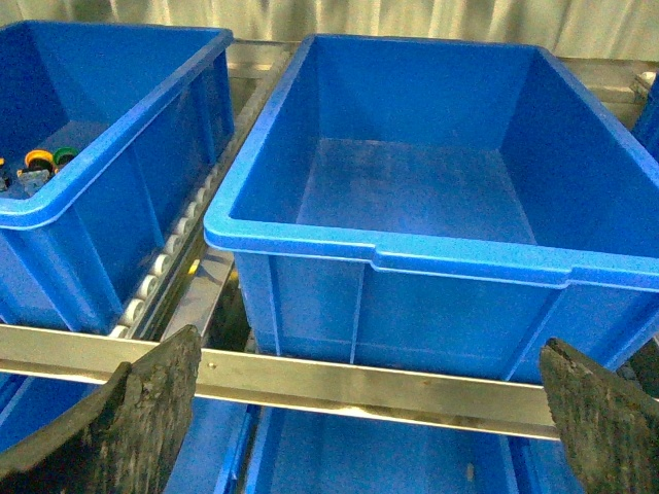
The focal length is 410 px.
(1) Please report the left/right offset of the supply bin seen at column 74, row 241 from the gripper.
Solution: Left by 21.8 centimetres
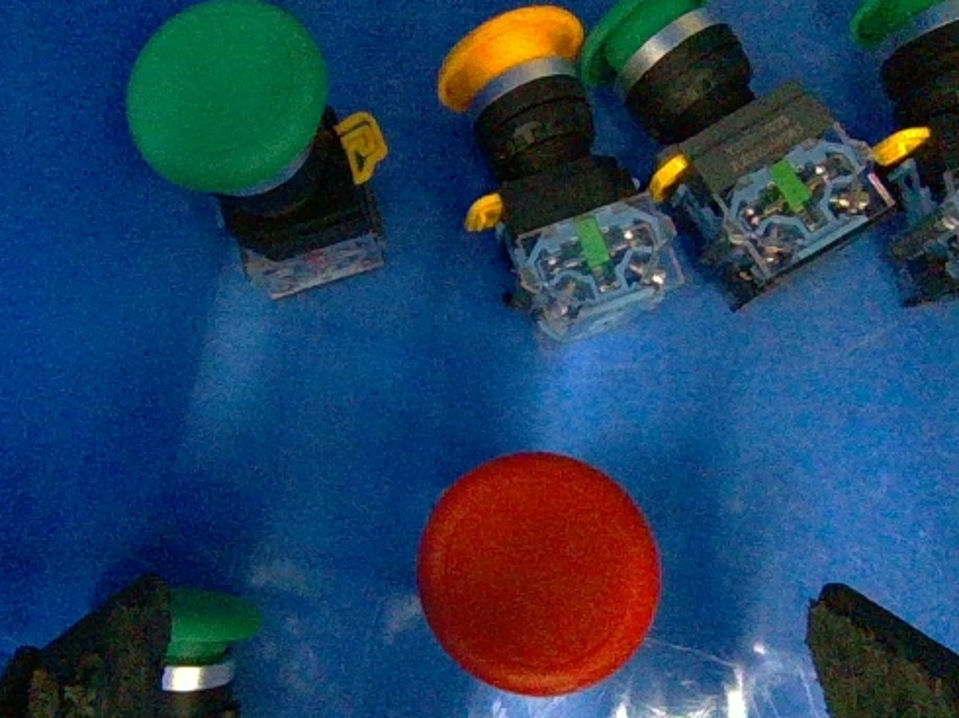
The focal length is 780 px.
(2) Please report the left/right offset of the red button seen at column 537, row 560 from the gripper.
Solution: Right by 1.0 centimetres
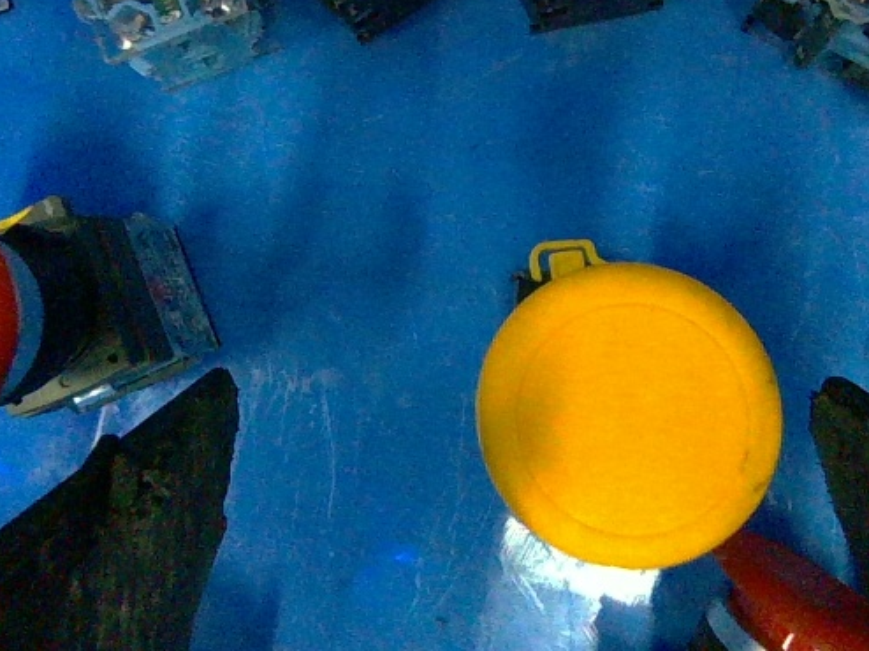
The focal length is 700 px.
(3) Please report the left/right offset of the yellow button seen at column 628, row 403 from the gripper.
Solution: Right by 1.2 centimetres
